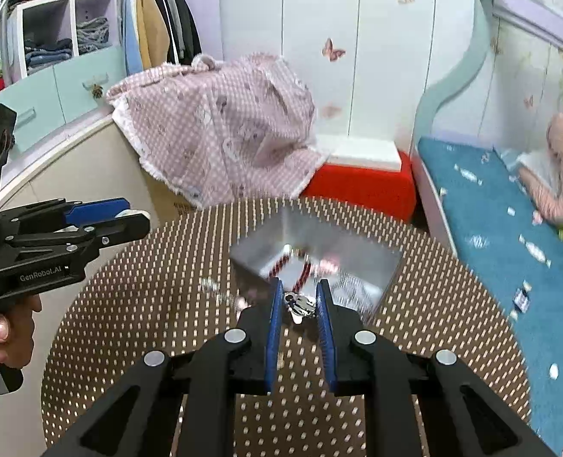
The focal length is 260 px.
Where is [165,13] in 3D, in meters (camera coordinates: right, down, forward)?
(-0.573, -1.003, 0.853)

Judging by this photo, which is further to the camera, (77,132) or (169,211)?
(169,211)

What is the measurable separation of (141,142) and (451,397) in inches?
42.77

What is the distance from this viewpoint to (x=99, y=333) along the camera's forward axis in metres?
0.244

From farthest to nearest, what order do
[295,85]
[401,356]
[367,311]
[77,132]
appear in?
[295,85]
[77,132]
[367,311]
[401,356]

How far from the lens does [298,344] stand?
0.240 metres

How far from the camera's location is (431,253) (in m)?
0.314

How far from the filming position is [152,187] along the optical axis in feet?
3.566

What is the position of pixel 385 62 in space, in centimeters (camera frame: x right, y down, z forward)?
(52.7, -86.4, 110.3)

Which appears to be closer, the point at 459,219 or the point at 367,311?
the point at 367,311

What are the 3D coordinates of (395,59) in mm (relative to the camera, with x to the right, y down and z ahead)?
(580, -877, 1073)

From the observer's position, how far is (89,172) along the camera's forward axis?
753 millimetres

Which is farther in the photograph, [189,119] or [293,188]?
[293,188]

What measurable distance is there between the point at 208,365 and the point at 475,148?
5.501ft

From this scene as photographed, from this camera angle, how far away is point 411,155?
1356 millimetres

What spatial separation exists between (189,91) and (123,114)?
1.131 feet

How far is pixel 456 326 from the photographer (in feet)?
0.754

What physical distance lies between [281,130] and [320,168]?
0.934 feet

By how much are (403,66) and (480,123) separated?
0.570 meters

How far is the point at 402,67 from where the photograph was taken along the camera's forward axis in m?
1.093

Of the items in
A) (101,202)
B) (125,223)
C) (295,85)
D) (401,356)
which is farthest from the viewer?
(295,85)

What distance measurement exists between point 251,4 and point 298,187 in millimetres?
1058

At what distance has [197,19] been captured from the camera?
3.492ft
